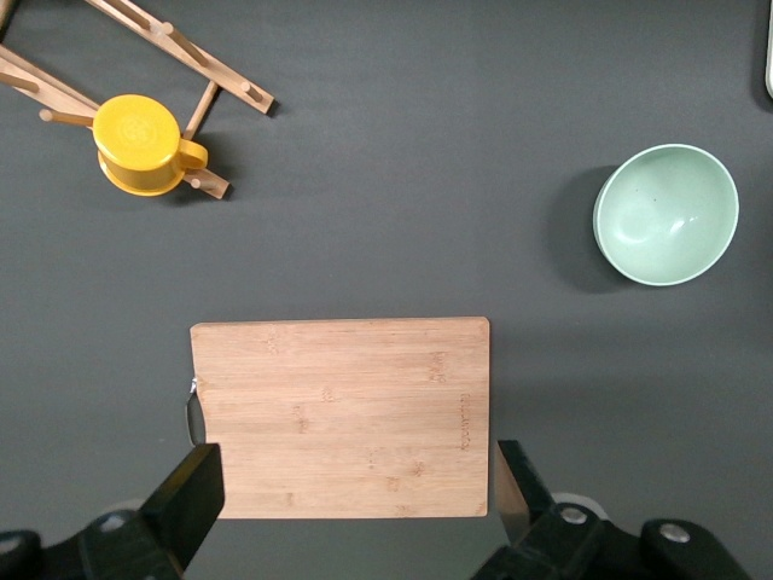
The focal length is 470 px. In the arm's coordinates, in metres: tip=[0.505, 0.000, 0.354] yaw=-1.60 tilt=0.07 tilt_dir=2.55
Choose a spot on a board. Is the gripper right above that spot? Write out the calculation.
Board: pixel (336, 417)
Spot straight below the gripper: (392, 303)
Offset right in the image ≈ -0.066 m
Offset up in the image ≈ -0.129 m
Image right, in the arm's axes = (cos(yaw), sin(yaw)) = (cos(-1.60), sin(-1.60)) = (-0.029, -1.000)
Image up, in the arm's axes = (-sin(yaw), cos(yaw)) = (1.000, -0.029)
Move = offset right * image right + offset up * image up = -0.066 * (-0.029, -1.000) + (-0.129) * (1.000, -0.029) = (-0.127, 0.070) m
Target = tip + move = (0.505, 0.000) + (-0.127, 0.070) = (0.378, 0.070) m
Distance to move = sqrt((-0.127)^2 + 0.070^2) = 0.145 m
Lined up (within 0.02 m)? 0.145 >= 0.02, so no
